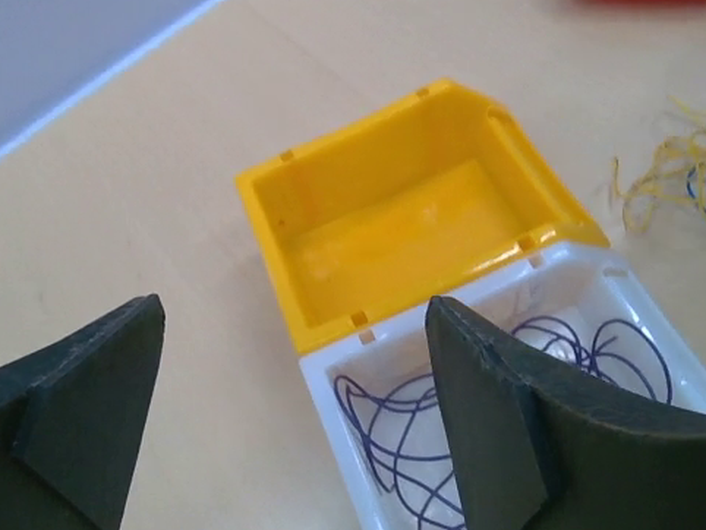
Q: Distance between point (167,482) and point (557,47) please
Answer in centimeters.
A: Approximately 40.3 centimeters.
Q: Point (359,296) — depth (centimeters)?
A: It's roughly 36.7 centimeters from the lens.
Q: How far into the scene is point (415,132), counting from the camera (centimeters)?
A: The camera is 35.2 centimeters from point (415,132).
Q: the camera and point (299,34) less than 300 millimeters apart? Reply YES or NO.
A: NO
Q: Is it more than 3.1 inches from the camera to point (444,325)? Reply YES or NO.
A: YES
